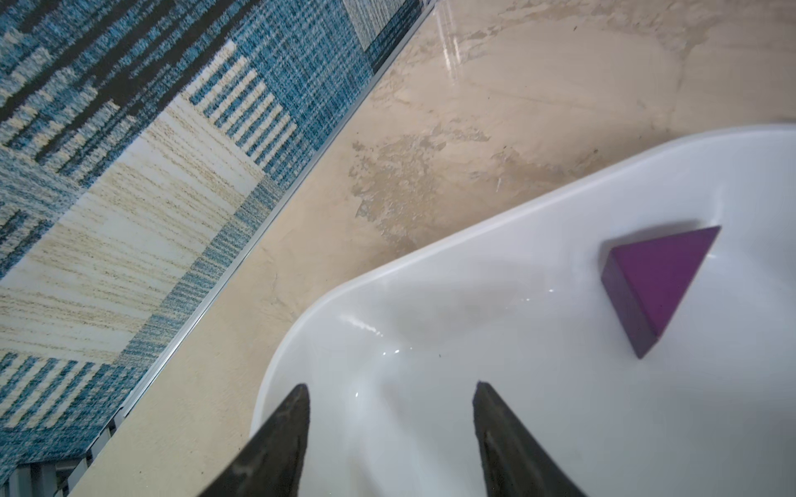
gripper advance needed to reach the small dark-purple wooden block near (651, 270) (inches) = 1.8
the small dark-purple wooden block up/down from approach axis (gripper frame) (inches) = up: 0.9
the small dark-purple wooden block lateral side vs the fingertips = right
